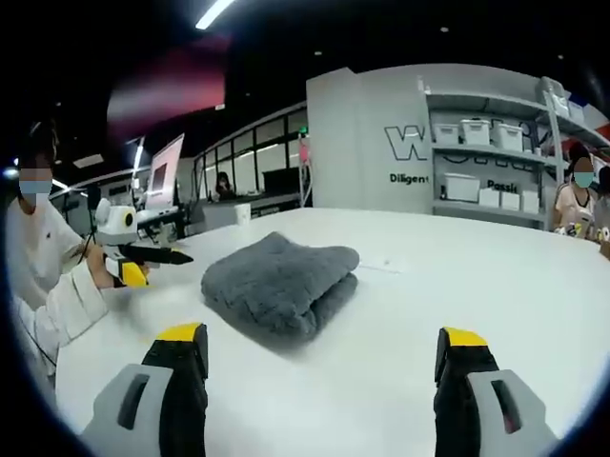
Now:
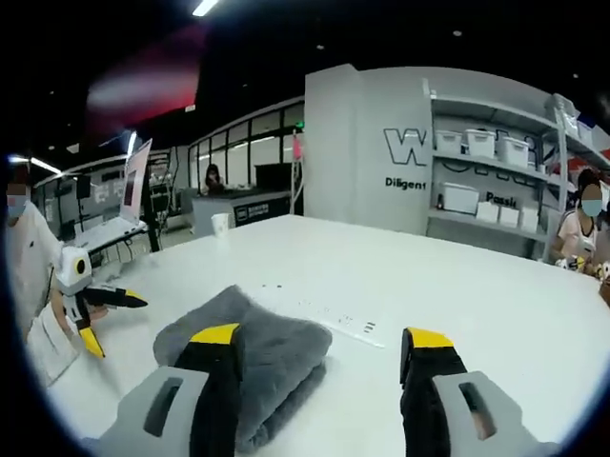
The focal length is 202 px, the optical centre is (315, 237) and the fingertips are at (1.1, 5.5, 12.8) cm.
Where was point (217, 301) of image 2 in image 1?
[262, 242]
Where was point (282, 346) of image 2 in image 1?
[320, 254]
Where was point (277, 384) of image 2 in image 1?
[323, 270]
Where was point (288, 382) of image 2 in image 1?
[331, 270]
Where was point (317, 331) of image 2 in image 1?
[348, 249]
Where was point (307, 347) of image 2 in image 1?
[341, 254]
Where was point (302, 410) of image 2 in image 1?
[342, 313]
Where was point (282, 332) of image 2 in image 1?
[319, 251]
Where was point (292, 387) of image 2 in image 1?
[334, 279]
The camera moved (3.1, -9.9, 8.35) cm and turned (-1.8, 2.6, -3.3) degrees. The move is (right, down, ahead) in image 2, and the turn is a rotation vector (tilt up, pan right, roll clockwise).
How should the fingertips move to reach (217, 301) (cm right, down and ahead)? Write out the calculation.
In image 1: (262, 242)
Lens distortion: too large to triangulate
Estimated depth ≈ 25.4 cm
Right of the camera ≈ -14.0 cm
Down from the camera ≈ 9.2 cm
From the fingertips = (right, down, depth) - fingertips = (-14.0, 9.2, 25.4) - (1.1, 5.5, 12.8) = (-15.1, 3.7, 12.6) cm
If I closed now, would that point be between the fingertips? no
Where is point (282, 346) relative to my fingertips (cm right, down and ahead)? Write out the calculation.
In image 1: (320, 254)
Lens distortion: too large to triangulate
Estimated depth ≈ 18.8 cm
Right of the camera ≈ -3.5 cm
Down from the camera ≈ 11.4 cm
From the fingertips = (right, down, depth) - fingertips = (-3.5, 11.4, 18.8) - (1.1, 5.5, 12.8) = (-4.6, 5.9, 6.0) cm
If I closed now, would that point be between the fingertips? no
